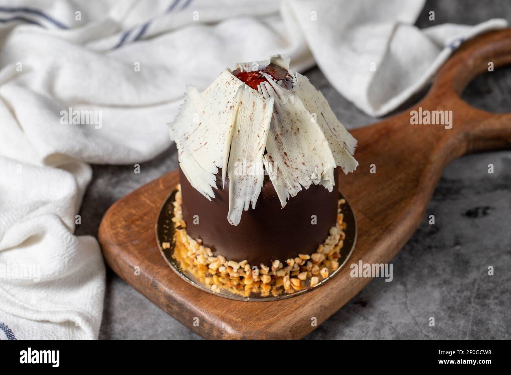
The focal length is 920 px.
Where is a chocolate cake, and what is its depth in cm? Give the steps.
Pixel: (260, 173)
Edges: (258, 292), (260, 61)
Size in the image = √((260 - 258)² + (292 - 61)²) = 231 px
Real size ≈ 11.0 cm
Depth = focal length × real size / size in the image = 920 × 11.0 / 231 = 43.8 cm
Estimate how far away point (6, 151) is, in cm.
53.6
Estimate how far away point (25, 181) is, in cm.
51.2
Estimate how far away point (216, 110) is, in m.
0.43
